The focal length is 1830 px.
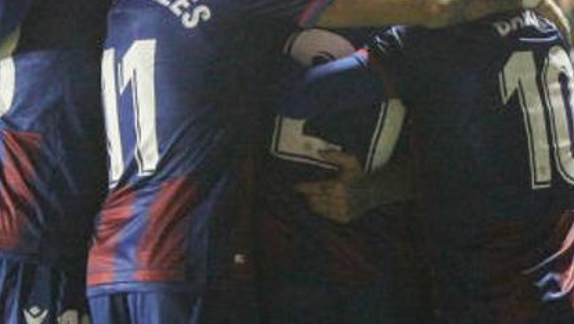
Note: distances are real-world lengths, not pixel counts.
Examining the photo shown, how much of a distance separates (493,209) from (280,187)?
0.62 meters

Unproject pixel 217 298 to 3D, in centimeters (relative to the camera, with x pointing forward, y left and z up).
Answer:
(509, 19, -38)

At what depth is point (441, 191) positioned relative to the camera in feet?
17.3

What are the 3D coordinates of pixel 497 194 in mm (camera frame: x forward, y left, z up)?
(5212, -598, -92)

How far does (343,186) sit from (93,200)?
29.9 inches

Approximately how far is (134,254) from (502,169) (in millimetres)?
1071

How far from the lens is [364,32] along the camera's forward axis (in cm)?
538

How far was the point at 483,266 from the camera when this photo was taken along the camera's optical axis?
206 inches

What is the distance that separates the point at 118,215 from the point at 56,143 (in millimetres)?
400

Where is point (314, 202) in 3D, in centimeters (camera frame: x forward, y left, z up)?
(532, -8, -12)

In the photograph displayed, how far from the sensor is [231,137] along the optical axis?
16.8ft

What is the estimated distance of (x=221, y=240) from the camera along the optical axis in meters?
5.11

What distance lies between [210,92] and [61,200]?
65 cm

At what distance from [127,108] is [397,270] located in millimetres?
937

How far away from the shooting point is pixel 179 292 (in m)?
5.06

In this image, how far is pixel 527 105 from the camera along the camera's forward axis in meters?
5.24

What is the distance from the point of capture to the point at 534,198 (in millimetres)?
5246

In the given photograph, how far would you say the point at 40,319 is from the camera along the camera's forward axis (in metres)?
5.45
